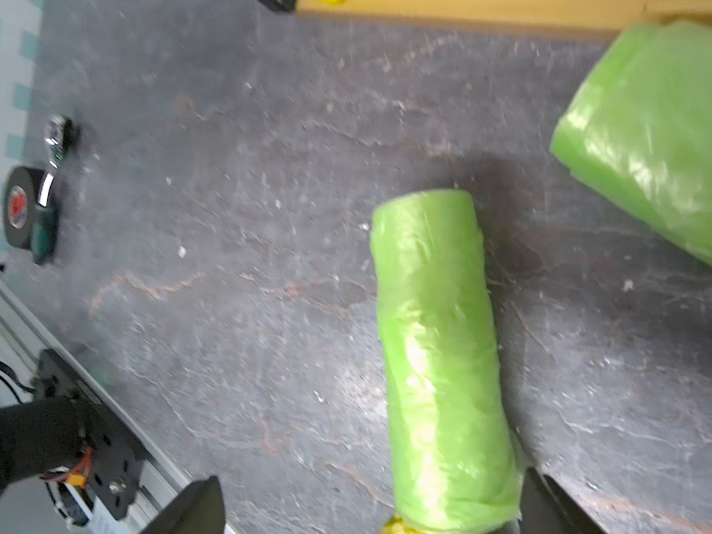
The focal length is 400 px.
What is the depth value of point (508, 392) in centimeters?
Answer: ~19.0 centimetres
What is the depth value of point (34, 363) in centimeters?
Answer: ~46.6 centimetres
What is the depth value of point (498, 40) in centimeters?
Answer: ~20.2 centimetres
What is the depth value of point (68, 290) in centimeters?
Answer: ~42.8 centimetres
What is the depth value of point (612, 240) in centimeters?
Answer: ~17.1 centimetres
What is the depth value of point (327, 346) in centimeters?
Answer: ~24.9 centimetres
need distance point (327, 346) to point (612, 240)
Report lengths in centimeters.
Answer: ~16.2 centimetres
